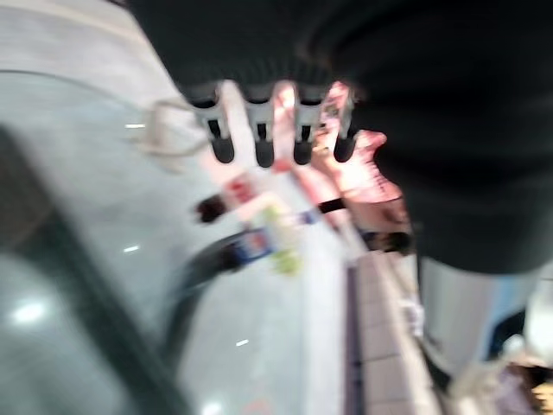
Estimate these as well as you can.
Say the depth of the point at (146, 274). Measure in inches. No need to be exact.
15 in
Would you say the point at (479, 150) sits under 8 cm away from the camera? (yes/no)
Yes
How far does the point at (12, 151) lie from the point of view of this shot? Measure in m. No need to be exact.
0.32 m
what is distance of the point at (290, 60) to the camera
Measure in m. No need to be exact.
0.07 m
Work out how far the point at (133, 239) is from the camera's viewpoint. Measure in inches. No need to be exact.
16 in
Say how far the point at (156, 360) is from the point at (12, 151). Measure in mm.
312 mm
